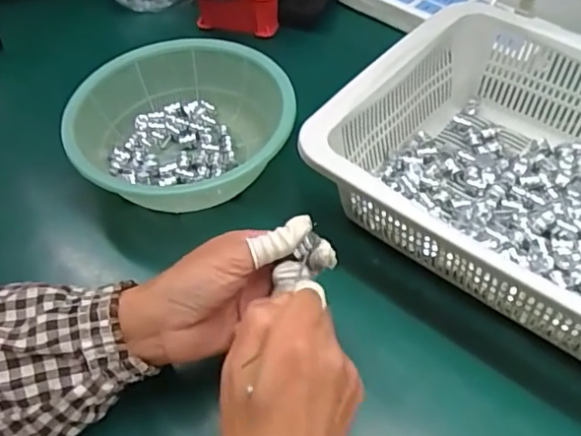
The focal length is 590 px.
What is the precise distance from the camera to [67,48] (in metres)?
0.668

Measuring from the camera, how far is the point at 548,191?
18.77 inches

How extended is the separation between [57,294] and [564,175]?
394 millimetres

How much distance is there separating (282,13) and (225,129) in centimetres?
20.7

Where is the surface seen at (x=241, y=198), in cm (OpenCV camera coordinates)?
(-4.1, -1.7, 48.9)

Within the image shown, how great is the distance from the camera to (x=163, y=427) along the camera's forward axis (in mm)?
382

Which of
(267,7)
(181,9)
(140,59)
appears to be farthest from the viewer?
(181,9)

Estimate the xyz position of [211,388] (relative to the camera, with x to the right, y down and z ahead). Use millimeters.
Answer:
(-53, 113, 393)

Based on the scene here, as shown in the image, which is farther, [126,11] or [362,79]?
[126,11]

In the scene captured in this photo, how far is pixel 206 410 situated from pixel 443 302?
0.188 metres

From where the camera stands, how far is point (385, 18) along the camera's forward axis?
0.663 metres

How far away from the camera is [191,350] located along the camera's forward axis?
1.165 feet

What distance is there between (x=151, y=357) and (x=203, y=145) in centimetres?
23.2

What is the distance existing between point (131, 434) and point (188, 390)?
44mm

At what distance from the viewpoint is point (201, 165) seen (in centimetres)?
51.0

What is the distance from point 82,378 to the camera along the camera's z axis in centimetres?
34.2

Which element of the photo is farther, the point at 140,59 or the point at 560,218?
the point at 140,59

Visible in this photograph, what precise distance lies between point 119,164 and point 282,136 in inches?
6.13

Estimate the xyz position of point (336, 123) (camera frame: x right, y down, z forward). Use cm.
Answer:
(3.3, -6.9, 42.7)

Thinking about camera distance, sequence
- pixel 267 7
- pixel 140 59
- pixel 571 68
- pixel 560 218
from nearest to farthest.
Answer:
1. pixel 560 218
2. pixel 571 68
3. pixel 140 59
4. pixel 267 7

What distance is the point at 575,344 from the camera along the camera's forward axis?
1.251 feet

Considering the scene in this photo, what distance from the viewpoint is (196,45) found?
0.547 metres

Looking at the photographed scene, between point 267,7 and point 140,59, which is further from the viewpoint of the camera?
point 267,7
